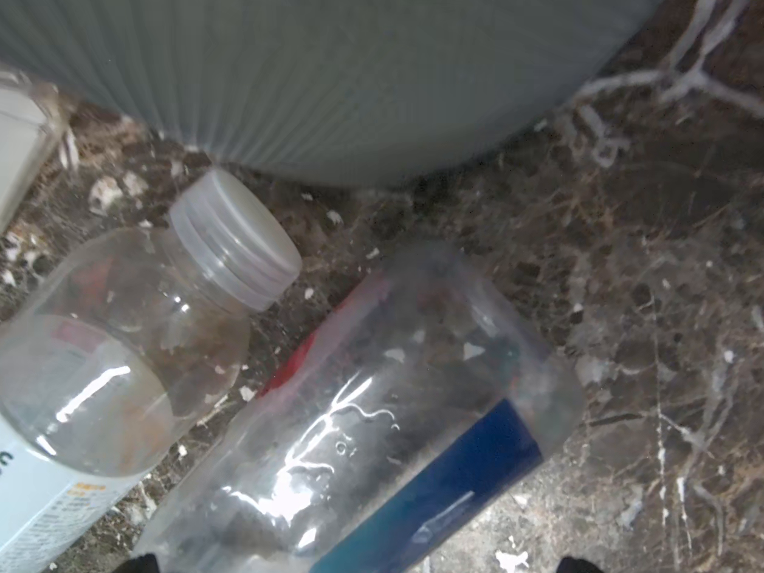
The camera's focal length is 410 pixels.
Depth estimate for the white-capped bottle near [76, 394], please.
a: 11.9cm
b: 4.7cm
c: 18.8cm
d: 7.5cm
a
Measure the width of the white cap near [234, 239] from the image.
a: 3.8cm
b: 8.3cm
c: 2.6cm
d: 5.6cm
c
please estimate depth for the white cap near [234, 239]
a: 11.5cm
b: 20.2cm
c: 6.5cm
a
